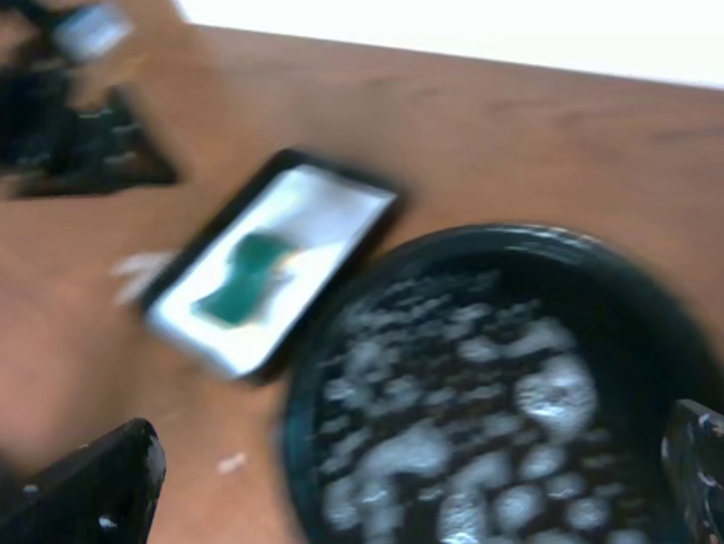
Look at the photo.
1. If you measured from the camera, how much farther would the surface at (503, 147) be than the surface at (120, 143)? Don't use digits.
twenty-five centimetres
2. If I drew a straight line from the surface at (109, 208) to the surface at (503, 147), how long would it be? Don't use digits.
fifty-four centimetres
3. Give me the range from the camera to the surface at (22, 242). Don't use digits.
seventy-three centimetres
4. Depth estimate for the surface at (236, 162), please. Don't use digits.
seventy-one centimetres
5. What's the distance from my viewpoint to the surface at (109, 208)? Don't use digits.
seventy-three centimetres
6. Does the surface at (534, 247) sit beyond the 31 centimetres mark from the camera? (Y/N)
Y
7. From this vantage point, how far off is the surface at (456, 136)? Don't use digits.
sixty-two centimetres
8. How far from the surface at (22, 242) is the surface at (236, 162)? Don't use digits.
thirty-two centimetres
